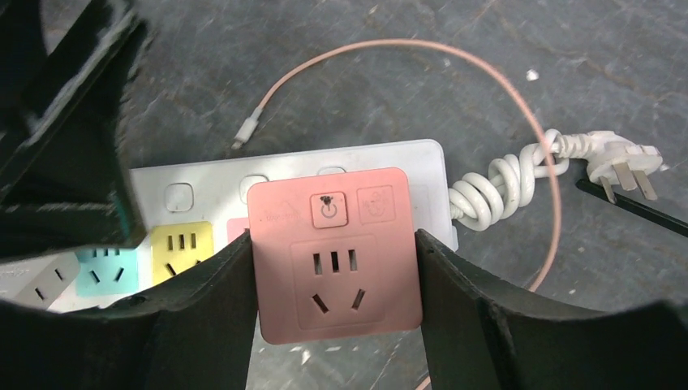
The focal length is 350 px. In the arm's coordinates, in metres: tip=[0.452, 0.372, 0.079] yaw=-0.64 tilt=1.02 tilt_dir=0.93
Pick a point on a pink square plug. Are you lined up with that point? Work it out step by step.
Pink square plug: at (334, 252)
Where the gripper would land if lowered straight down: (338, 235)
Offset right in the image ~ -0.002 m
Offset up in the image ~ -0.006 m
Image right, in the arm's axes = (cos(yaw), sin(yaw)) = (cos(-0.64), sin(-0.64)) = (0.802, -0.597)
Image up, in the arm's axes = (-sin(yaw), cos(yaw)) = (0.597, 0.802)
Move = offset right * image right + offset up * image up = -0.002 * (0.802, -0.597) + (-0.006) * (0.597, 0.802) = (-0.005, -0.004) m
Target = tip + move = (0.452, 0.372) + (-0.005, -0.004) = (0.447, 0.368) m
Distance to move = sqrt((-0.005)**2 + (-0.004)**2) = 0.006 m
Lined up (within 0.02 m)? 0.006 < 0.02, so yes
